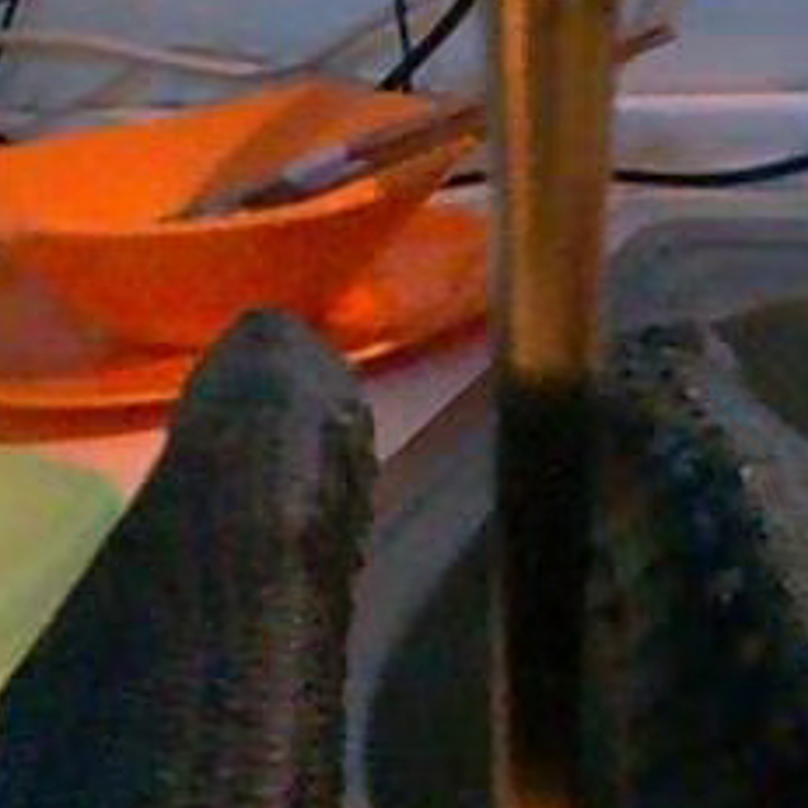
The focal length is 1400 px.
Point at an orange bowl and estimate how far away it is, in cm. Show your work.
Location: (222, 267)
Opposite edges: (20, 261), (444, 172)
Span in the image = √((444 - 20)² + (261 - 172)²) = 433 px
Real span ≈ 13.5 cm
Depth = focal length · real span / span in the image = 1400 · 13.5 / 433 = 43.6 cm
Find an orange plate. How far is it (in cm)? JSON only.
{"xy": [19, 355], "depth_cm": 47.7}
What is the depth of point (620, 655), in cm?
8.2
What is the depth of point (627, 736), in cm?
7.9
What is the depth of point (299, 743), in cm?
6.3
